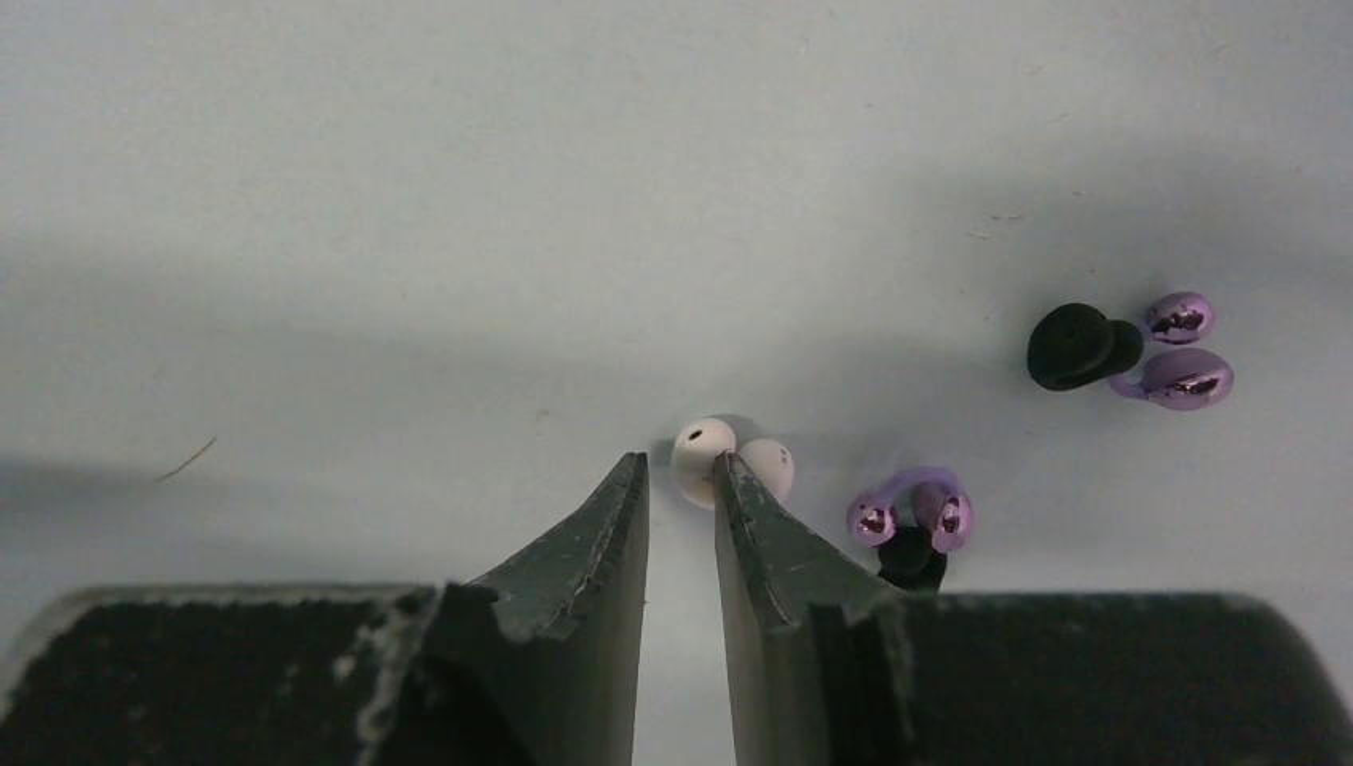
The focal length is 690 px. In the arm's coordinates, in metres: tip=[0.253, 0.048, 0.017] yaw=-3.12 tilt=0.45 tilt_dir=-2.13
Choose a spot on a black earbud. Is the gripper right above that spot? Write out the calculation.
Black earbud: pixel (1087, 343)
Spot straight below the gripper: (675, 454)
Offset right in the image ≈ 0.095 m
Offset up in the image ≈ 0.020 m
Image right, in the arm's axes = (cos(yaw), sin(yaw)) = (cos(-3.12), sin(-3.12)) = (-1.000, -0.022)
Image up, in the arm's axes = (-sin(yaw), cos(yaw)) = (0.022, -1.000)
Move = offset right × image right + offset up × image up = 0.095 × (-1.000, -0.022) + 0.020 × (0.022, -1.000) = (-0.095, -0.022) m
Target = tip + move = (0.253, 0.048) + (-0.095, -0.022) = (0.158, 0.026) m
Distance to move = √((-0.095)² + (-0.022)²) = 0.098 m
Lined up (within 0.02 m)? 0.098 ≥ 0.02, so no
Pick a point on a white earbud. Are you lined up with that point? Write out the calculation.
White earbud: pixel (707, 439)
Spot straight below the gripper: (675, 454)
Offset right in the image ≈ 0.007 m
Offset up in the image ≈ 0.004 m
Image right, in the arm's axes = (cos(yaw), sin(yaw)) = (cos(-3.12), sin(-3.12)) = (-1.000, -0.022)
Image up, in the arm's axes = (-sin(yaw), cos(yaw)) = (0.022, -1.000)
Move = offset right × image right + offset up × image up = 0.007 × (-1.000, -0.022) + 0.004 × (0.022, -1.000) = (-0.007, -0.004) m
Target = tip + move = (0.253, 0.048) + (-0.007, -0.004) = (0.246, 0.044) m
Distance to move = √((-0.007)² + (-0.004)²) = 0.008 m
Lined up (within 0.02 m)? 0.008 < 0.02, so yes
